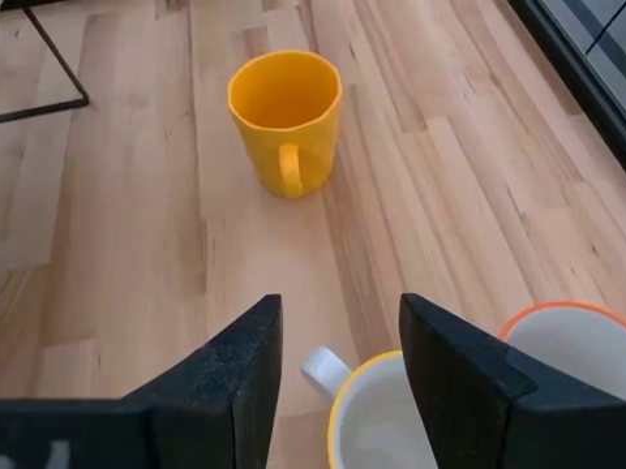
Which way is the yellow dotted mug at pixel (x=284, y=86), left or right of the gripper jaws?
left
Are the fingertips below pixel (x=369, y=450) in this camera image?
no
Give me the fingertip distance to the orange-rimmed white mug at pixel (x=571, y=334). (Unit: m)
0.18 metres
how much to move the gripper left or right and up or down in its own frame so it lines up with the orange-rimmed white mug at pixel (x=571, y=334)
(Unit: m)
0.13 metres right and 0.07 metres down
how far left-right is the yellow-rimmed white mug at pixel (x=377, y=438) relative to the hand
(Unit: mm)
29 millimetres right
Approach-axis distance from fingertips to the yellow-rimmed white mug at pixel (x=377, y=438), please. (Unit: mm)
95 millimetres
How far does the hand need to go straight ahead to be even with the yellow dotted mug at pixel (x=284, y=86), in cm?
29 centimetres
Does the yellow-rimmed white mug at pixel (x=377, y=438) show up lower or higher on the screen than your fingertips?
lower
